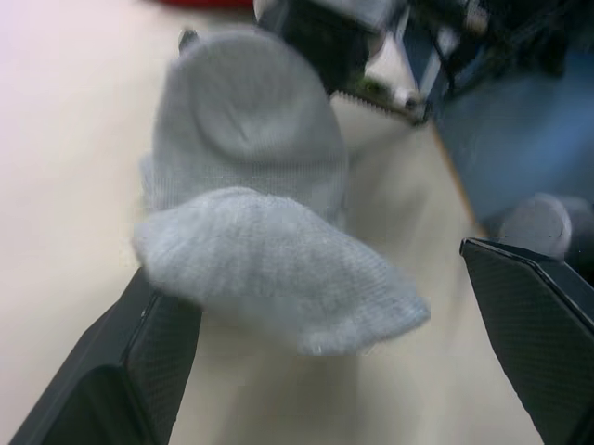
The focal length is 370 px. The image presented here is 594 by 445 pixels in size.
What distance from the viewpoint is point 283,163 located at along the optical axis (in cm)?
13.2

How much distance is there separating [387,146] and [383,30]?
0.308ft

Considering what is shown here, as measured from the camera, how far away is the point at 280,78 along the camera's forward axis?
123 millimetres

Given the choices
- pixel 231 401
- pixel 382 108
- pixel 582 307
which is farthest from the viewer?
pixel 382 108

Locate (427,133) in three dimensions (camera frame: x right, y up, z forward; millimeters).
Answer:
(83, 56, 233)

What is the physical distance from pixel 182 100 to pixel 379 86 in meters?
0.088

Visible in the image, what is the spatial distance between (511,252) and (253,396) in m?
0.089

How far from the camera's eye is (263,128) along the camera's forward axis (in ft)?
0.416

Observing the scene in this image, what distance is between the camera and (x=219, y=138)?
12.3 cm

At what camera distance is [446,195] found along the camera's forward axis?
19.7 cm

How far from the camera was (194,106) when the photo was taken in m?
0.113

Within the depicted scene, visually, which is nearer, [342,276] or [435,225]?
[342,276]

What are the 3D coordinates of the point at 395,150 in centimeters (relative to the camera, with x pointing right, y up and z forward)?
(5.9, 4.3, 21.8)

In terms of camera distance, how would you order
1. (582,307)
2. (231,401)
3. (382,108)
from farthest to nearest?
1. (382,108)
2. (231,401)
3. (582,307)

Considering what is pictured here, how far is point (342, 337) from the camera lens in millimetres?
71

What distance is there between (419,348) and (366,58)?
4.47 inches

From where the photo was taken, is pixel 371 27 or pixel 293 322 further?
pixel 371 27

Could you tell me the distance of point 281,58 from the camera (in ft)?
0.395

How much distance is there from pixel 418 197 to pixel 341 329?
13.9 centimetres

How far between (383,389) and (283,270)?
0.081 meters

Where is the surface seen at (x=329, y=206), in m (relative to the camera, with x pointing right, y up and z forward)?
(0.012, 0.006, 0.138)

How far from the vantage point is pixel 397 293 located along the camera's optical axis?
0.253 feet
